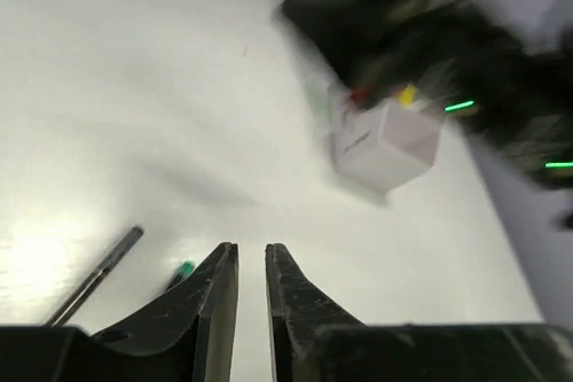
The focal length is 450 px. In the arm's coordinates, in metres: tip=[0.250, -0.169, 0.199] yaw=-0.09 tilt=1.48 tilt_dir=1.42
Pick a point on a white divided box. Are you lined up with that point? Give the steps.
White divided box: at (383, 148)
Spot straight below the gripper: (83, 364)
Gap right in the image ≈ 0.244 m
Gap up in the image ≈ 0.242 m
Image right, in the arm's axes = (cos(yaw), sin(yaw)) = (cos(-0.09), sin(-0.09)) = (0.996, -0.090)
Image up, in the arm's axes = (-sin(yaw), cos(yaw)) = (0.090, 0.996)
Move = gap right × image right + gap up × image up = 0.244 × (0.996, -0.090) + 0.242 × (0.090, 0.996) = (0.265, 0.219) m
Goal = tip + move = (0.250, -0.169) + (0.265, 0.219) = (0.515, 0.050) m
Length of the move = √(0.265² + 0.219²) = 0.344 m
Lined up (within 0.02 m)? 0.344 ≥ 0.02, so no
